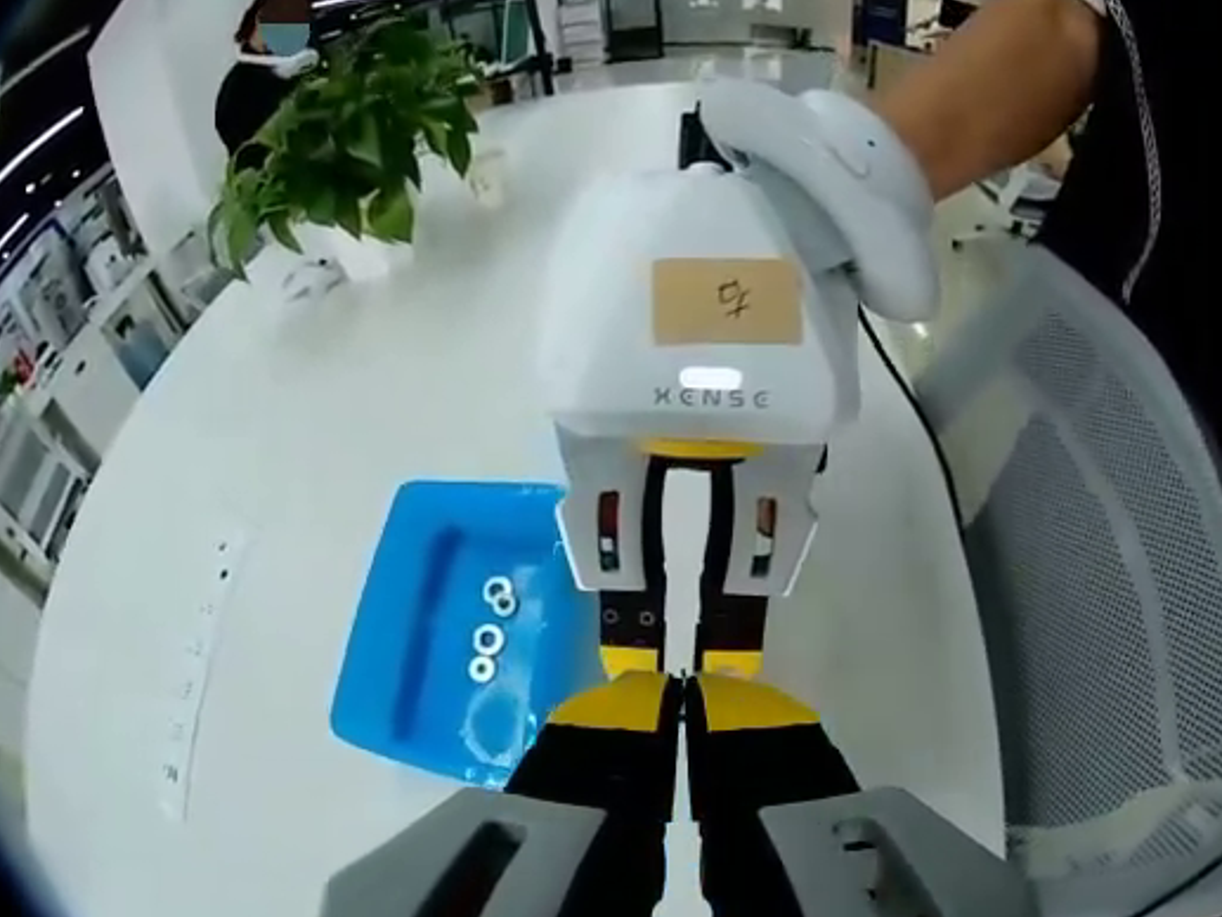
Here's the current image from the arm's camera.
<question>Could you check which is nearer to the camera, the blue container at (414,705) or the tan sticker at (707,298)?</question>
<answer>The tan sticker.</answer>
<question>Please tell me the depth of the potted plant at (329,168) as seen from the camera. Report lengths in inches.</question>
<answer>Approx. 15.1in.</answer>
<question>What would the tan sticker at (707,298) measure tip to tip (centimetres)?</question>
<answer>Approx. 2.5cm.</answer>
